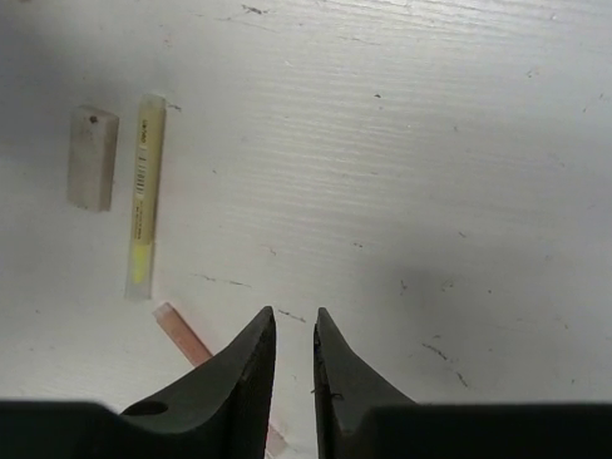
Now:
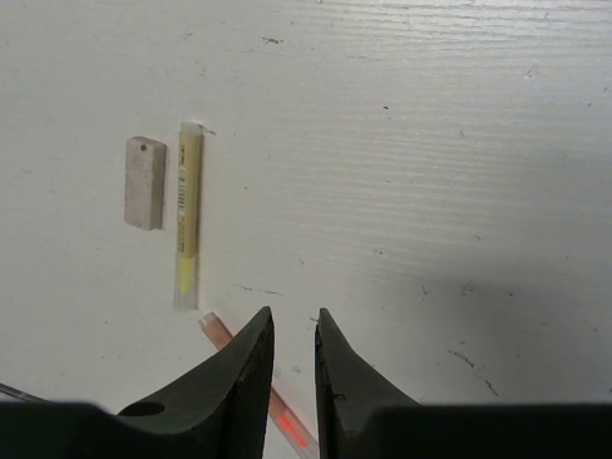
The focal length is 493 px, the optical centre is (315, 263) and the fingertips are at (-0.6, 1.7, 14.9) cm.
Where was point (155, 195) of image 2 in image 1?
[105, 173]
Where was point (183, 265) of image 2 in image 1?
[138, 252]
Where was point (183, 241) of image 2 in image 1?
[140, 227]
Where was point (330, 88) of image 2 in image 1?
[318, 69]
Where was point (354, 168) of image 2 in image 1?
[338, 157]
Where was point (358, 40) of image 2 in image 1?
[352, 20]
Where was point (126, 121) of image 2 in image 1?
[70, 86]
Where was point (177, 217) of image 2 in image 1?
[133, 200]
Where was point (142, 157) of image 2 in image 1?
[91, 130]
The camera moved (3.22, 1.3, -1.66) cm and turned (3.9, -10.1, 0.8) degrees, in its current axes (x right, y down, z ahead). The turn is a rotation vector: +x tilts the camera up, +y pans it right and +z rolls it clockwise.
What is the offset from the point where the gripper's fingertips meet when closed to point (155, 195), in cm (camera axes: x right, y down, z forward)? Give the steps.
In image 1: (105, 173)
Lens distortion: small
With the camera's turn undone = (105, 173) rotated by (-3.9, 10.1, -0.8) degrees = (202, 214)
Parallax in x = 202 - 155 = 47 px
Pixels from centre = 202 - 315 = -113 px
Depth = (focal length * move right - pixels from centre * move ahead) / parallax = (493 * 3.22 - (-113) * (-1.66)) / 47 = (1587.46 - 187.58) / 47 = 1399.88 / 47 = 29.8 cm
Right of the camera = (x - centre x) * depth / focal length = (155 - 315) * 29.8 / 493 = -9.7 cm
Down from the camera = (y - centre y) * depth / focal length = (195 - 263) * 29.8 / 493 = -4.1 cm
From the fingertips = (right, down, depth) - fingertips = (-9.7, -4.1, 29.8) - (-0.6, 1.7, 14.9) = (-9.1, -5.8, 14.9) cm
Is that point where the fingertips would close? no
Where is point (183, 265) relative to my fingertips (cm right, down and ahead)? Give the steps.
In image 1: (138, 252)
Lens distortion: small
With the camera's turn undone = (138, 252) rotated by (-3.9, 10.1, -0.8) degrees = (231, 287)
Parallax in x = 231 - 183 = 48 px
Pixels from centre = 231 - 315 = -84 px
Depth = (focal length * move right - pixels from centre * move ahead) / parallax = (493 * 3.22 - (-84) * (-1.66)) / 48 = (1587.46 - 139.44) / 48 = 1448.02 / 48 = 30.2 cm
Right of the camera = (x - centre x) * depth / focal length = (183 - 315) * 30.2 / 493 = -8.1 cm
Down from the camera = (y - centre y) * depth / focal length = (265 - 263) * 30.2 / 493 = 0.1 cm
From the fingertips = (right, down, depth) - fingertips = (-8.1, 0.1, 30.2) - (-0.6, 1.7, 14.9) = (-7.5, -1.6, 15.3) cm
Is that point where the fingertips would close? no
